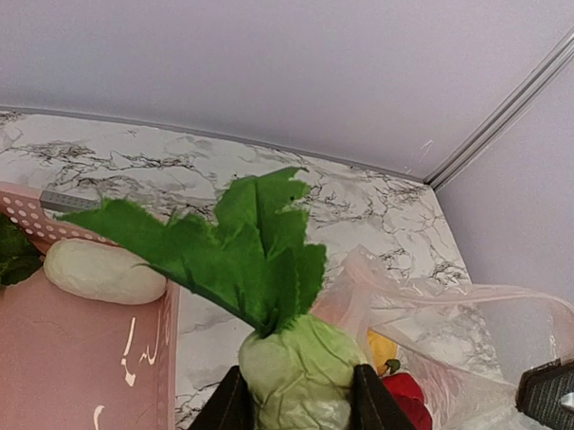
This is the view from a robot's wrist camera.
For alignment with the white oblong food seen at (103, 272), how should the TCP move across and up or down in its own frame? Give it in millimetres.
You'd move 177 millimetres to the left and 64 millimetres down.
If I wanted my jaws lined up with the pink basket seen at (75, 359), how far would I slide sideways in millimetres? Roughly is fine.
212 millimetres to the left, approximately.
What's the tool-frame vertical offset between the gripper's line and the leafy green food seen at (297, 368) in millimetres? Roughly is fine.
Should be 16 millimetres up.
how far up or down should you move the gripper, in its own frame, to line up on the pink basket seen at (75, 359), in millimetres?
The TCP, moving up or down in the tool frame to center on the pink basket seen at (75, 359), needs to go 134 millimetres down.
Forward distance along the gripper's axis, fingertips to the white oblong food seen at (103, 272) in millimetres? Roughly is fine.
Around 140 millimetres forward.
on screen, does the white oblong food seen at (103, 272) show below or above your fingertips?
The white oblong food seen at (103, 272) appears above the fingertips in the camera image.
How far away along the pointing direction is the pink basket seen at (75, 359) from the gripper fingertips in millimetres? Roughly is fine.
88 millimetres forward.
